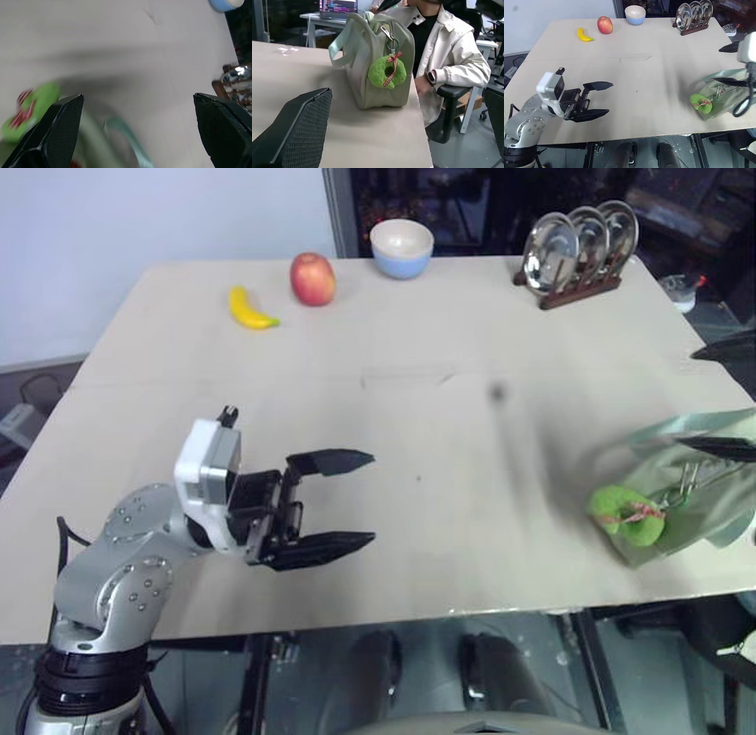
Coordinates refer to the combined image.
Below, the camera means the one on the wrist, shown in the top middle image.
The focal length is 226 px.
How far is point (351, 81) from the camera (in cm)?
42.5
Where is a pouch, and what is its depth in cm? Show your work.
Pixel: (360, 64)
Endpoints: (371, 13), (371, 107)
Size in pixels = 107 − 13 = 94 px
True size ≈ 16.9 cm
Depth = focal length × true size ÷ size in pixels = 226 × 16.9 ÷ 94 = 40.6 cm
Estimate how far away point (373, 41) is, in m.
0.356
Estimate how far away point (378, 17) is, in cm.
40.6
